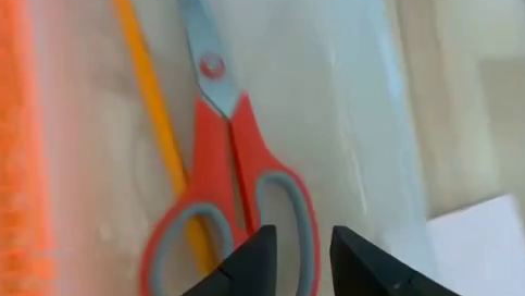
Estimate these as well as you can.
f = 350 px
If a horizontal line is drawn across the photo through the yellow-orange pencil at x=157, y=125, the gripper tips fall below it.
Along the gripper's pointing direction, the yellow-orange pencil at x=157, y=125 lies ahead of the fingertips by 59 millimeters.
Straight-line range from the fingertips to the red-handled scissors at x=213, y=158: 59 millimeters.
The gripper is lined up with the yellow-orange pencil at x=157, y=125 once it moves 62 millimeters to the left and 26 millimeters up.
